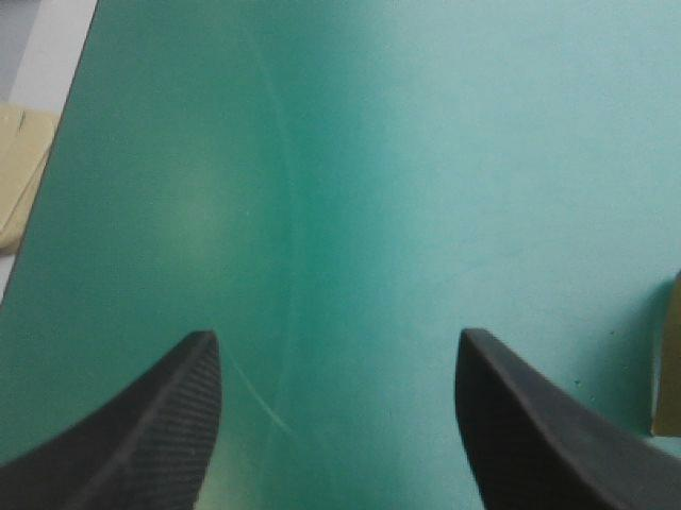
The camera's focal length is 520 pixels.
Question: If I'm looking through this camera, how far away is point [508, 240]? Answer in millimeters.
Answer: 349 mm.

Question: Camera distance of point [438, 454]? Answer in millimeters.
Answer: 293 mm.

Question: Between point [80, 26] and point [92, 468], what's closest to the camera?
Answer: Point [92, 468].

Question: Which is nearer in depth, point [321, 377] or point [585, 130]?
Answer: Point [321, 377].

Question: If I'm looking through this camera, how far away is point [571, 120]? Answer in millimeters.
Answer: 388 mm.

Question: how far is point [508, 240] from point [571, 120] in real life
Answer in millimeters.
Answer: 112 mm.

